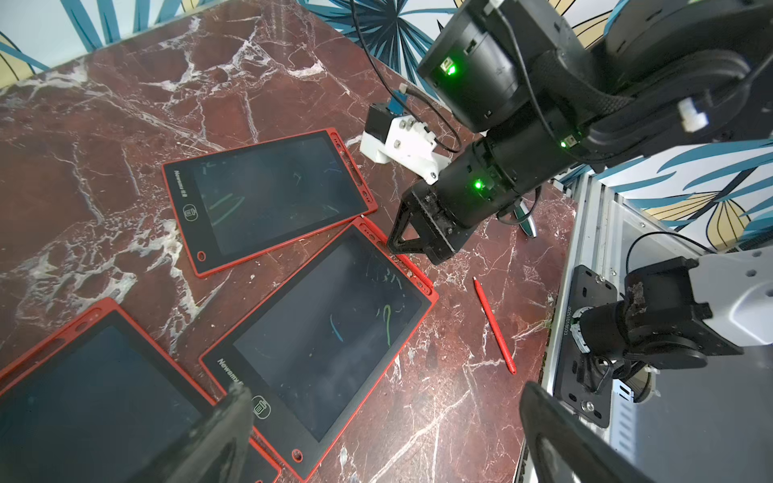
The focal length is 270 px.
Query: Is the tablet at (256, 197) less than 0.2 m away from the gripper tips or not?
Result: No.
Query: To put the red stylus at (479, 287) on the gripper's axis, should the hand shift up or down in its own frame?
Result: Down.
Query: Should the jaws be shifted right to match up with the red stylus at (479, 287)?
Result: Yes.
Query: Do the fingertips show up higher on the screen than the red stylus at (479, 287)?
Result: No.
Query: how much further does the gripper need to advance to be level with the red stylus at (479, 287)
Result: 0.237 m.
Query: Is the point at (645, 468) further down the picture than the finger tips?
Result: Yes.
